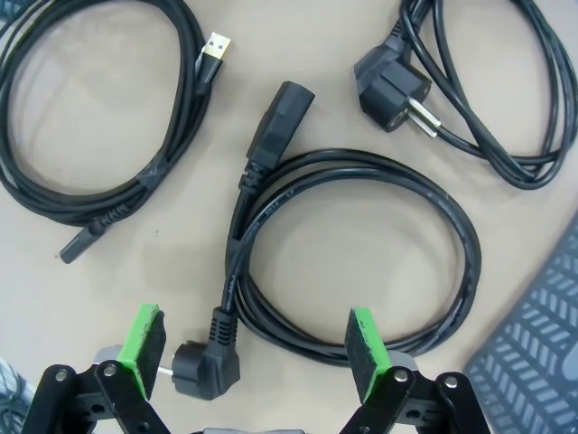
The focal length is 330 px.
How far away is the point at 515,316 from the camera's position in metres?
0.204

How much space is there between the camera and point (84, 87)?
0.549 feet

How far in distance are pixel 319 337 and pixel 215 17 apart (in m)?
0.210

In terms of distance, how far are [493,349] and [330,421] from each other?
0.139m

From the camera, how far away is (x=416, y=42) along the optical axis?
5.57 inches

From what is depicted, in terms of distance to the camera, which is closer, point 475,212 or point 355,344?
point 355,344

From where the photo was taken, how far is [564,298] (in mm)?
168

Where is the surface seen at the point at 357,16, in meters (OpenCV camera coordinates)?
(0.040, -0.122, 0.163)

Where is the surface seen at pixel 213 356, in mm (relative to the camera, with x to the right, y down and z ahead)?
(-44, 76, 178)

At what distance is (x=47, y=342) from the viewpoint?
210 millimetres

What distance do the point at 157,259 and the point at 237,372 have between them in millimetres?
87

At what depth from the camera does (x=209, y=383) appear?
0.179 m

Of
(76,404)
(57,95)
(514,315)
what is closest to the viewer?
(76,404)

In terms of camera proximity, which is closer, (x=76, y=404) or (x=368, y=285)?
(x=76, y=404)

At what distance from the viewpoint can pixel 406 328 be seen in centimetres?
21.0

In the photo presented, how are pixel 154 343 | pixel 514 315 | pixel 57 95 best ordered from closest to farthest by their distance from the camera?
pixel 154 343 → pixel 57 95 → pixel 514 315

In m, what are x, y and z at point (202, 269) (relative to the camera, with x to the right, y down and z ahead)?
(-0.053, 0.027, 0.196)

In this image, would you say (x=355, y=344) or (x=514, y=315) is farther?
(x=514, y=315)

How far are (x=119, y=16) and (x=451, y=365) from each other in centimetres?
34.0

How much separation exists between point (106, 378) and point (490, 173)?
0.762 feet

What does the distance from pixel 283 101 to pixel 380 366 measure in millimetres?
127

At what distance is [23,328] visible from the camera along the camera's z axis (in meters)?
0.207

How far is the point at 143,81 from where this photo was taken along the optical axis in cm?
16.9
